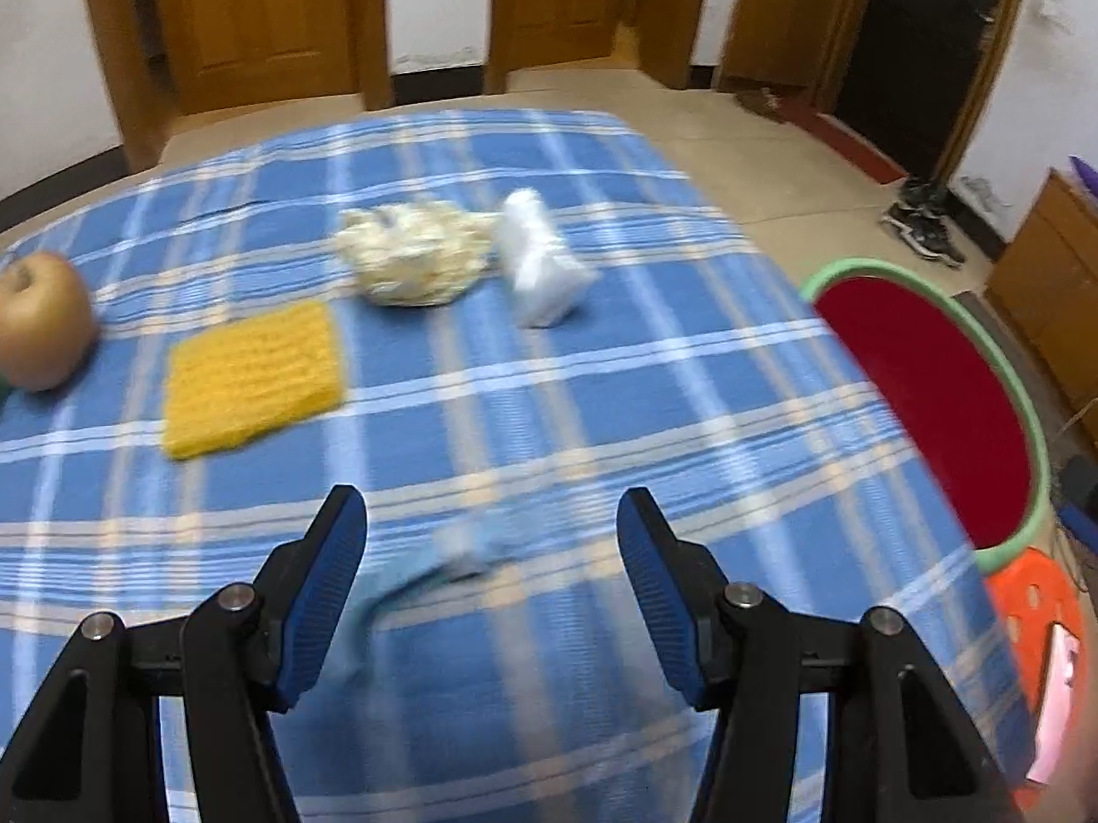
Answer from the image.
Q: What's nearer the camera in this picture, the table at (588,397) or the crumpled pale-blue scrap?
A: crumpled pale-blue scrap
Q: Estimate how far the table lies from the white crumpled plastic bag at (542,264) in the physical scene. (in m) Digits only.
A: 0.061
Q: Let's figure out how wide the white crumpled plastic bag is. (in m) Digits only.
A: 0.034
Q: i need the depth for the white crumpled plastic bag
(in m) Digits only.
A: 0.220
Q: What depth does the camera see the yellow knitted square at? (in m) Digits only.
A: 0.189
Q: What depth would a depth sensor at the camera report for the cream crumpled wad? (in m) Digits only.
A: 0.204
